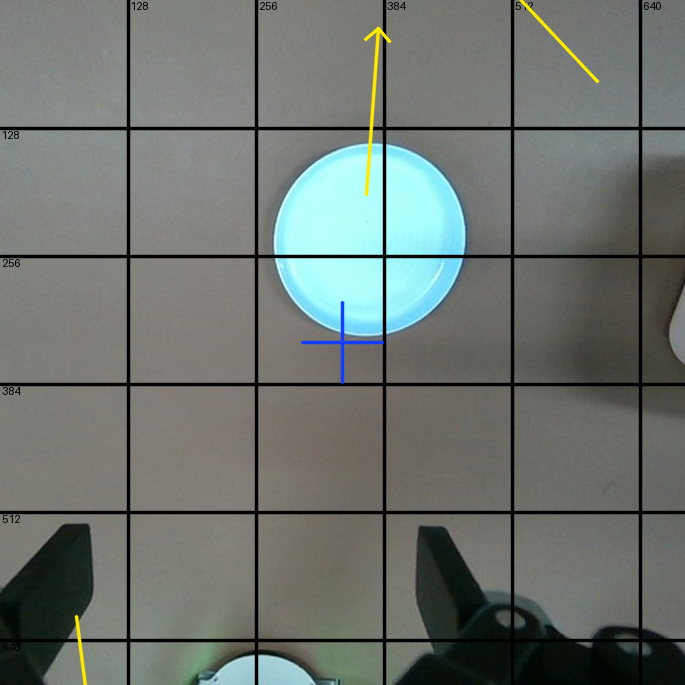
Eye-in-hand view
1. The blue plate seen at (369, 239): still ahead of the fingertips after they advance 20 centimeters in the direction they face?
Yes
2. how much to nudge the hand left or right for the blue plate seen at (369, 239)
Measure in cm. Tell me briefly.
Approximately 8.9 centimeters right.
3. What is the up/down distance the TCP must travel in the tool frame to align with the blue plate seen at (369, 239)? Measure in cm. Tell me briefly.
I'd say 13.6 centimeters up.
